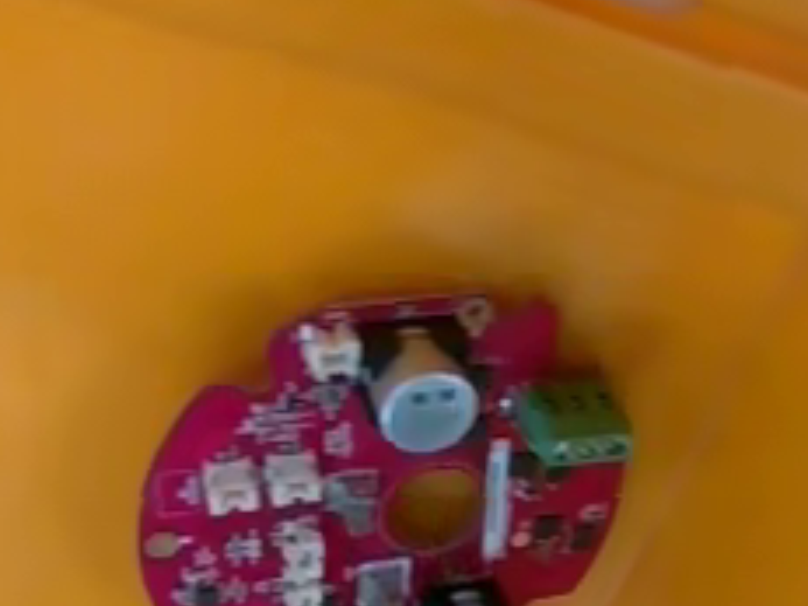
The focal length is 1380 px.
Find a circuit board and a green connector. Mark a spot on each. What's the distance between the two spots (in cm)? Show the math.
Circuit board: at (383, 495), depth ≈ 24.8 cm
Green connector: at (564, 425), depth ≈ 24.0 cm
Gap in the image plane ≈ 3.5 cm
Depth gap = 24.8 − 24.0 = 0.8 cm
Total distance = √(gap in the image plane² + depth gap²) = √(3.5² + 0.8²) = 3.6 cm
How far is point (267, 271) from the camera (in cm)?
23.5
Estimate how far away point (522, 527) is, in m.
0.26
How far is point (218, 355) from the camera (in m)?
0.24
